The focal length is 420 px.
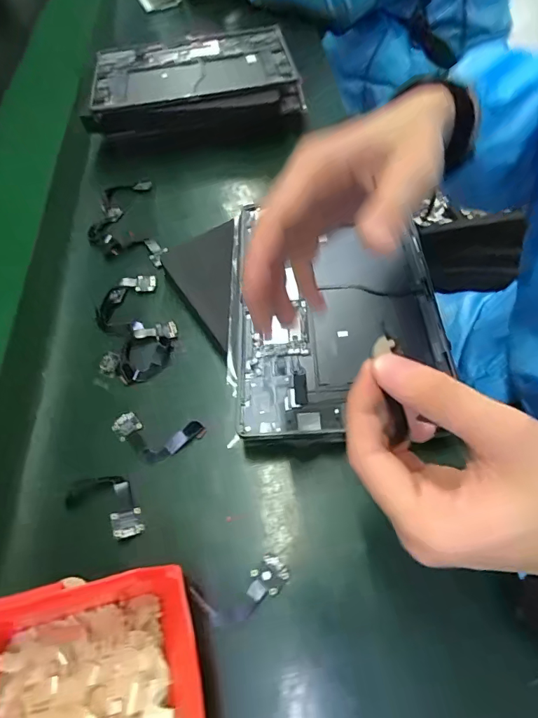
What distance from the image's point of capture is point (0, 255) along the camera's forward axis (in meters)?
0.829

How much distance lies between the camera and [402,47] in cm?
76.9

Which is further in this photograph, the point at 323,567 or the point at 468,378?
the point at 468,378

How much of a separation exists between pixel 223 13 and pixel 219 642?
93.6 cm

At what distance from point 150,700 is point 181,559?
0.076 metres

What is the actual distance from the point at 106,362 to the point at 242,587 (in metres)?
0.223

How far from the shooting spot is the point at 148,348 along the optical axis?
388 mm

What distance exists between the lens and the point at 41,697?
24.9 centimetres

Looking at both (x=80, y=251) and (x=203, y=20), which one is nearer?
(x=80, y=251)

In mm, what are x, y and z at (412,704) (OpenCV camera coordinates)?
(85, 203, 250)

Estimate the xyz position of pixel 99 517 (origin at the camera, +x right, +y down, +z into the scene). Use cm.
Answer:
(-12.7, 11.9, 31.7)

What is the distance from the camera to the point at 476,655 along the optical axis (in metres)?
0.260

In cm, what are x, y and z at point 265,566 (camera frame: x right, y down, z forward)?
(-0.2, 14.0, 28.7)

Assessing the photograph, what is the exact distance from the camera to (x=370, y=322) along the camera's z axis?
361 mm

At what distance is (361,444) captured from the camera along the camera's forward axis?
193mm

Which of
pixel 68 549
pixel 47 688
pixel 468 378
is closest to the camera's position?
pixel 47 688

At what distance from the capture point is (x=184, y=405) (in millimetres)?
357

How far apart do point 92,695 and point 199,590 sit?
0.079 meters

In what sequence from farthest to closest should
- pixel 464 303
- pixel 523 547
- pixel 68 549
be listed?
pixel 464 303 > pixel 68 549 > pixel 523 547

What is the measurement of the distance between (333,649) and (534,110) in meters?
0.364

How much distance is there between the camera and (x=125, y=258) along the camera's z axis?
45.9cm

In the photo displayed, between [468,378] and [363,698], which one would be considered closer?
[363,698]

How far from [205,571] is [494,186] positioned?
350mm
